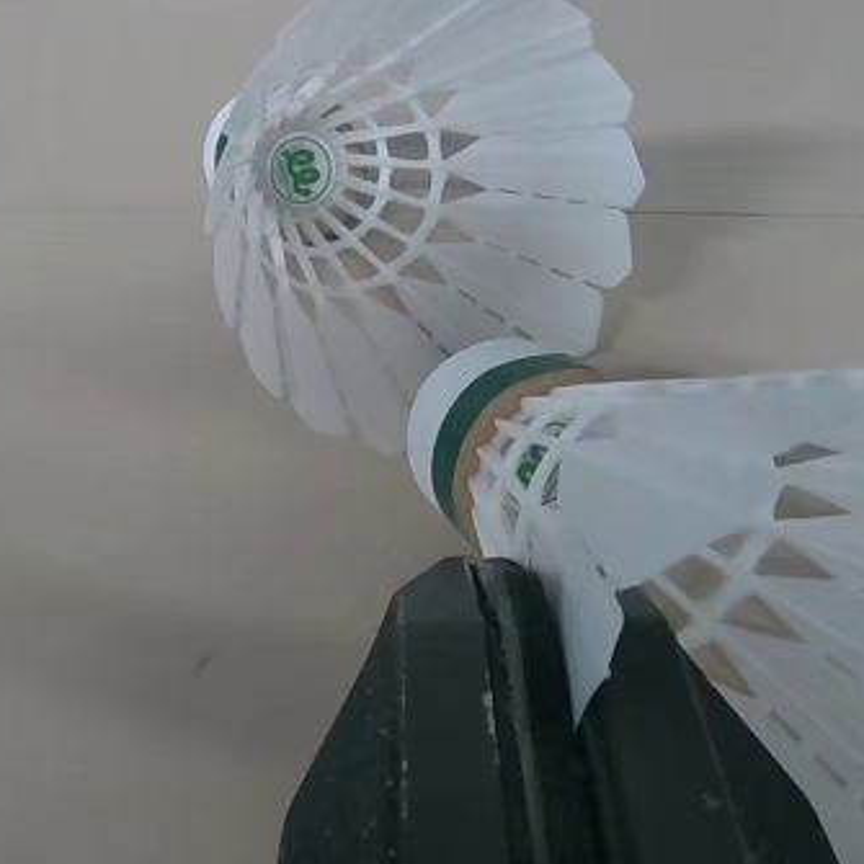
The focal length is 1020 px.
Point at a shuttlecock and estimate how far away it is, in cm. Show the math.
Location: (421, 168)
Edges: (220, 296), (625, 86)
Span in pixels = sqrt((625 - 220)**2 + (296 - 86)**2) = 456 px
True span ~ 7.0 cm
Depth = focal length * true span / span in pixels = 1020 * 7.0 / 456 = 15.7 cm
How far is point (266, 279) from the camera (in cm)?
16.1
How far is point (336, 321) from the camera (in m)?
0.159
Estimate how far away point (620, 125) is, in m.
0.153
